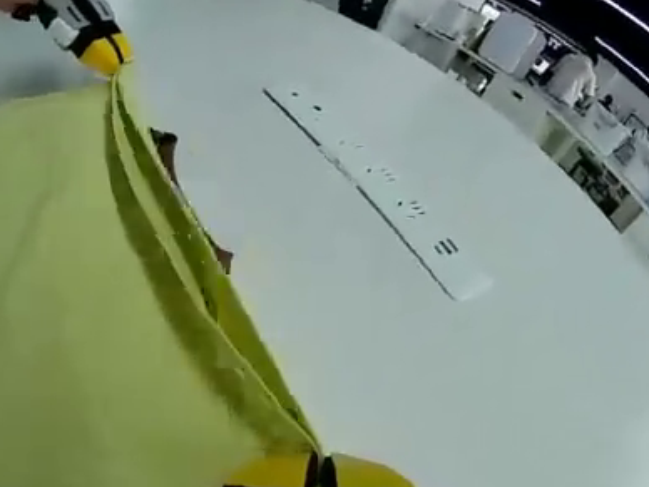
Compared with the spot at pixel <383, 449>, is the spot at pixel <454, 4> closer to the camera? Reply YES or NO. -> NO
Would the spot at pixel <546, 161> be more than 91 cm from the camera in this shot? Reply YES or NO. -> NO
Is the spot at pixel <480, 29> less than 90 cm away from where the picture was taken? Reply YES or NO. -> NO
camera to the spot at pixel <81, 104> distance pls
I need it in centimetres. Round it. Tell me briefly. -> Somewhere near 24 cm.
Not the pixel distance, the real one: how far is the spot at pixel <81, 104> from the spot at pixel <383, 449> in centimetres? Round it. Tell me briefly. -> It's about 34 cm.
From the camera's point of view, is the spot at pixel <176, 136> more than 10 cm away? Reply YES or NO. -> YES
